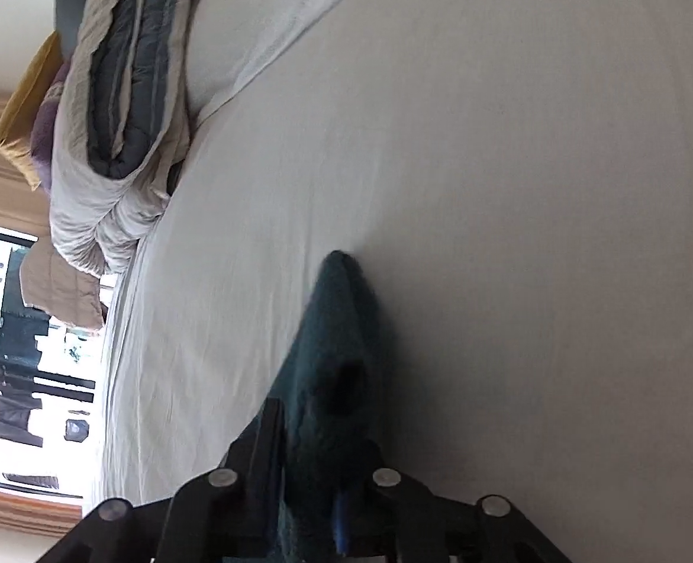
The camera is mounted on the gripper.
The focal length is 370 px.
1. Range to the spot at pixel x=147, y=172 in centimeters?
55.9 cm
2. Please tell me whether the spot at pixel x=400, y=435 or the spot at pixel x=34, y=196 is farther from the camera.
the spot at pixel x=34, y=196
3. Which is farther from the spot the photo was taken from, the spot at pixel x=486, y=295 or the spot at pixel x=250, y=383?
the spot at pixel x=250, y=383
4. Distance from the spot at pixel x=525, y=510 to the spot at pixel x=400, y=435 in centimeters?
5.0 cm
